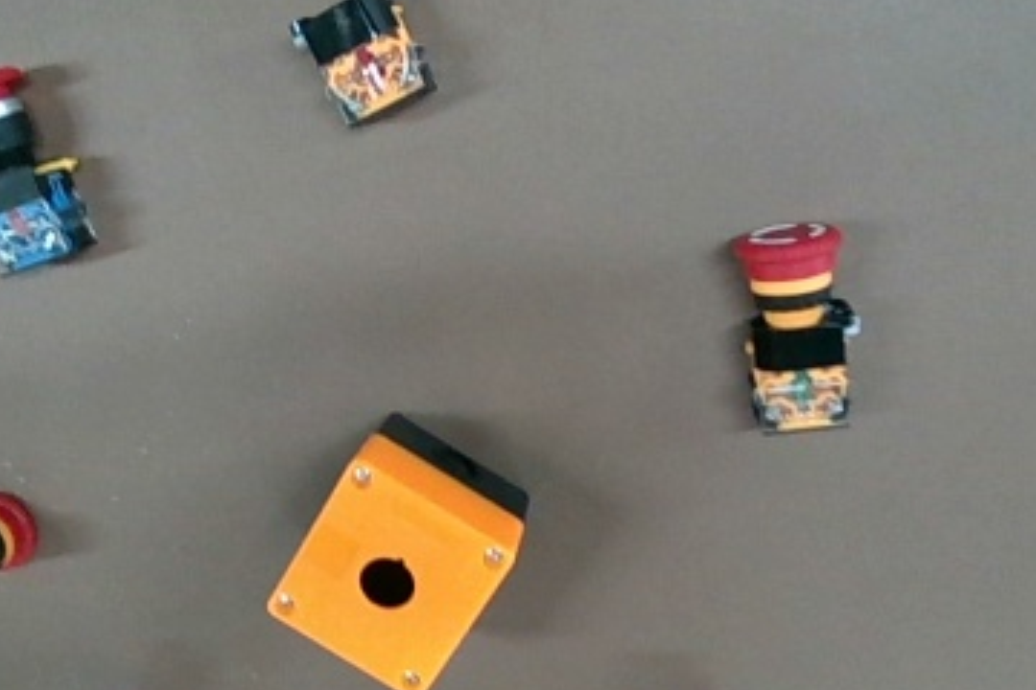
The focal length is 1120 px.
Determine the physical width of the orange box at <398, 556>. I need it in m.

0.072 meters.

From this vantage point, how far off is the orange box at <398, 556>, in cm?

42.4 centimeters.

